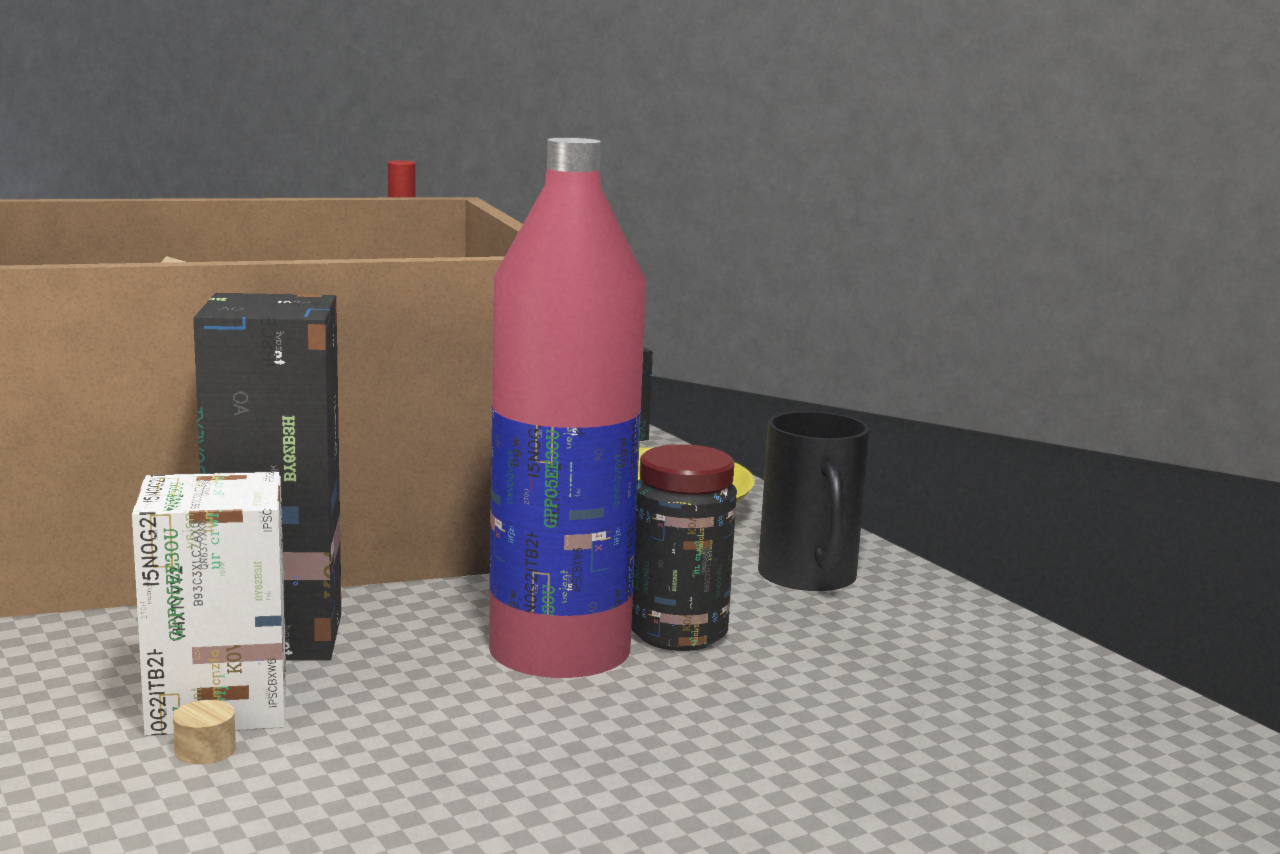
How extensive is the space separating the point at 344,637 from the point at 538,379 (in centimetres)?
22.2

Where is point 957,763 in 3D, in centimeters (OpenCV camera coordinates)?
(17.1, 18.2, 80.5)

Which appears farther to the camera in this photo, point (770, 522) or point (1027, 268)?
point (1027, 268)

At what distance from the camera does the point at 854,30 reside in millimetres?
3939

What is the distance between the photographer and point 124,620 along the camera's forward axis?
938mm

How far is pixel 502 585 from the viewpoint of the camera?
0.886m

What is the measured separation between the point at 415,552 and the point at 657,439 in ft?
1.317

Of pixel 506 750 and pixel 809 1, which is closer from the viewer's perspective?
pixel 506 750

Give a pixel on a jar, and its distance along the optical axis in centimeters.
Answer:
[683, 547], 90.3 centimeters

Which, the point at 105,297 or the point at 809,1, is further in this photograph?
the point at 809,1

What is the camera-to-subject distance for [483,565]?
1.033m

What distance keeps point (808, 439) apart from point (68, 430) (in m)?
0.473

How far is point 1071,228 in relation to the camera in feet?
12.437

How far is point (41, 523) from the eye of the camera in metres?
0.925

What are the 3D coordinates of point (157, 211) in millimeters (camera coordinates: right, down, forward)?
(-379, -169, 1171)

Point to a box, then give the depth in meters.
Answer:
(283, 431), 0.852 meters

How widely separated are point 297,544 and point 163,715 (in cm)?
12.7

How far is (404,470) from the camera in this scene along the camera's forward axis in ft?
3.263

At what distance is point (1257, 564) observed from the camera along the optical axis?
3.127 m
